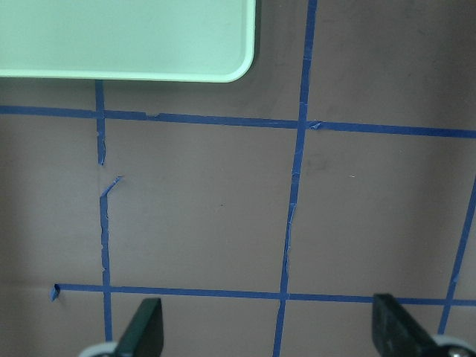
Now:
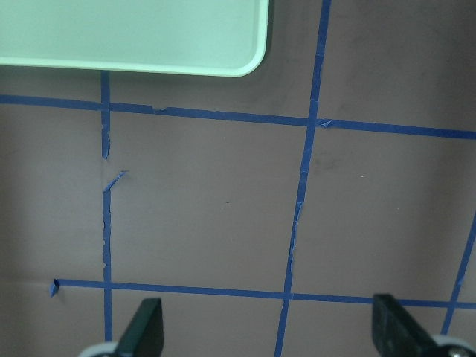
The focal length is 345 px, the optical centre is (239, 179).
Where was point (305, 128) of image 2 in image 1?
[295, 130]
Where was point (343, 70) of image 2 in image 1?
[331, 73]
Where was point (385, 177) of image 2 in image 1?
[376, 176]
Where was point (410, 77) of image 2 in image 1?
[397, 78]
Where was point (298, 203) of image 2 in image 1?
[291, 204]
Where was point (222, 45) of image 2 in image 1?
[212, 52]
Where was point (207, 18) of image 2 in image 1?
[196, 27]
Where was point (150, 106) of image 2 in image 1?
[144, 113]
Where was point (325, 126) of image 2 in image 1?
[315, 128]
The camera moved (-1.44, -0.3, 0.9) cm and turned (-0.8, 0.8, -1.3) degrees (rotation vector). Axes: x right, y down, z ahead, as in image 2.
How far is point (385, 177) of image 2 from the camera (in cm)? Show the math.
Same point in image 1: (376, 176)
Lens distortion: small
Corrected for the turn = (376, 176) rotated by (0.8, -0.8, 1.3) degrees = (371, 174)
Parallax in x = 371 - 385 = -14 px
Pixels from centre = 371 - 239 = 132 px
Depth = (focal length · move right - pixels from centre · move ahead) / parallax = (345 · (-1.44) - 132 · 0.9) / (-14) = (-496.8 - 118.8) / (-14) = -615.6 / (-14) = 44.0 cm
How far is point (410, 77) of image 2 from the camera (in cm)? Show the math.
Same point in image 1: (397, 78)
Lens distortion: small
Corrected for the turn = (397, 78) rotated by (0.8, -0.8, 1.3) degrees = (394, 77)
Parallax in x = 394 - 410 = -16 px
Pixels from centre = 394 - 239 = 155 px
Depth = (focal length · move right - pixels from centre · move ahead) / parallax = (345 · (-1.44) - 155 · 0.9) / (-16) = (-496.8 - 139.5) / (-16) = -636.3 / (-16) = 39.8 cm
